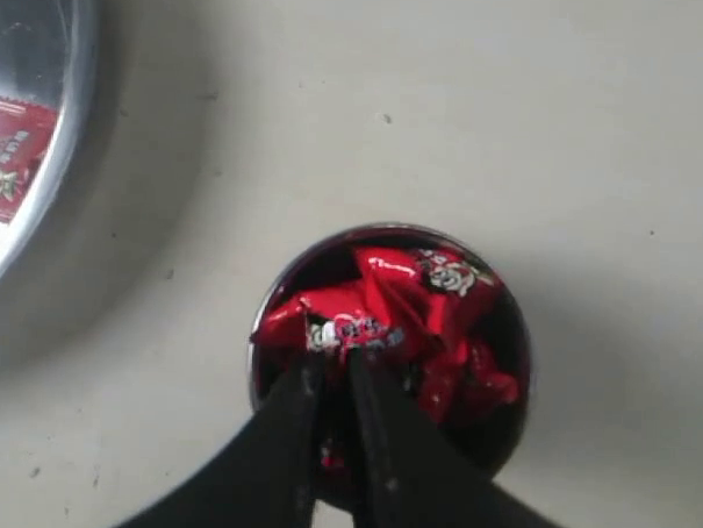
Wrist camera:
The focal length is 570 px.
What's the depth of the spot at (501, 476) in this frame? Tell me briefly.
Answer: Estimated at 8.3 inches.
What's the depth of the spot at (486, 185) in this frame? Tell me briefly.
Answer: Estimated at 8.5 inches.
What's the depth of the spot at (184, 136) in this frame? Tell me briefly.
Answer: Estimated at 8.5 inches.
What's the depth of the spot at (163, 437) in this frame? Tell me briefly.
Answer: Estimated at 8.2 inches.
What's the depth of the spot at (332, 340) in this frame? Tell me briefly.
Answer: Estimated at 4.8 inches.
